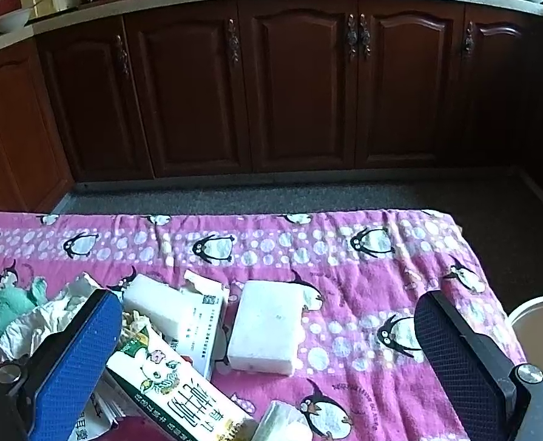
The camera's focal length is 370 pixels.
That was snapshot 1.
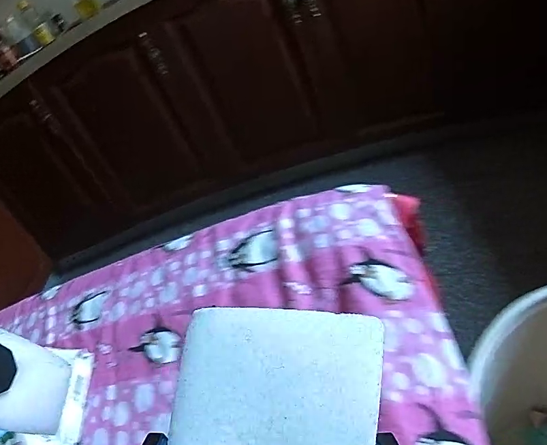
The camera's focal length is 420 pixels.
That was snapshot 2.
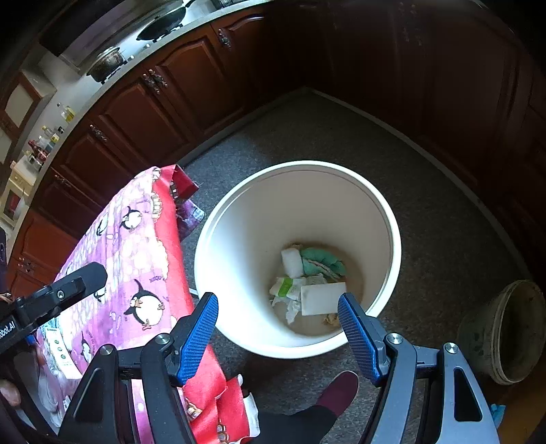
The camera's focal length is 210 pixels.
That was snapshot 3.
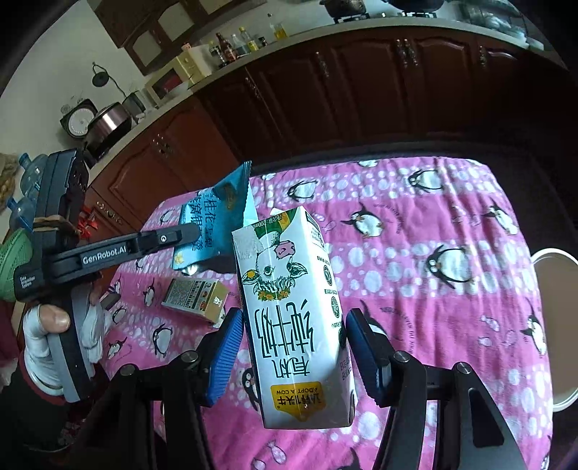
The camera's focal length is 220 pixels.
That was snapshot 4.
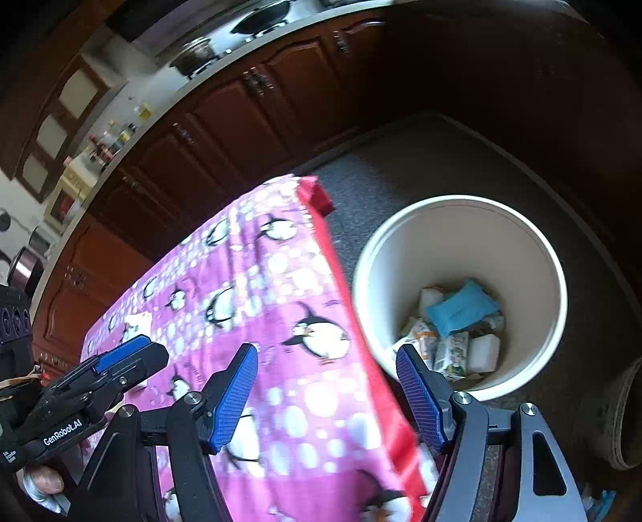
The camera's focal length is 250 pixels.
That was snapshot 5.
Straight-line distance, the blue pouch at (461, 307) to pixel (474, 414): 370 mm.
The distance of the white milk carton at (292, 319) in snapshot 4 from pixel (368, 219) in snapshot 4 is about 198 mm.
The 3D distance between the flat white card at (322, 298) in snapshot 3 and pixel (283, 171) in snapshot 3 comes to 243 mm.
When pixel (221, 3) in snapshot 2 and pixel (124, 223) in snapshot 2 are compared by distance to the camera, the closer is pixel (221, 3) in snapshot 2.
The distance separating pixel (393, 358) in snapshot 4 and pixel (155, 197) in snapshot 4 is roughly 1124 mm.
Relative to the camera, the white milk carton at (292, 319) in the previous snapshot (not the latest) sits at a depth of 104 mm.
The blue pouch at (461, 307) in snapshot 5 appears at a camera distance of 381 mm.
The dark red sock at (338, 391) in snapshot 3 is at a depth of 475 mm.
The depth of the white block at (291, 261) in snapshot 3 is 466 mm.
